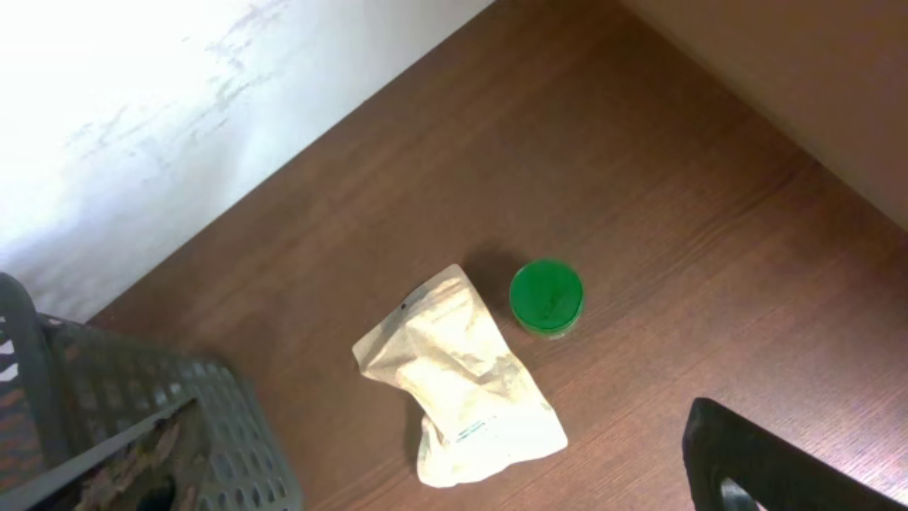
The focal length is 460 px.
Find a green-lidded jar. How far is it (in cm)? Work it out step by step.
Position in the image: (546, 286)
Endpoints: (534, 333), (558, 261)
Size in pixels = √((558 − 534)² + (333 − 261)²) = 76 px
Real size ≈ 6.8 cm
Distance = focal length × real size / size in pixels = 460 × 6.8 / 76 = 41.2 cm
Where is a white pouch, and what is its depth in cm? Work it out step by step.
Position in the image: (433, 349)
Endpoints: (398, 308), (502, 469)
Size in pixels = √((502 − 398)² + (469 − 308)²) = 192 px
Real size ≈ 19.7 cm
Distance = focal length × real size / size in pixels = 460 × 19.7 / 192 = 47.2 cm
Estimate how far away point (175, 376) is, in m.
0.42
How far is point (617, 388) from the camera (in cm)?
45.6
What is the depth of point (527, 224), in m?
0.52
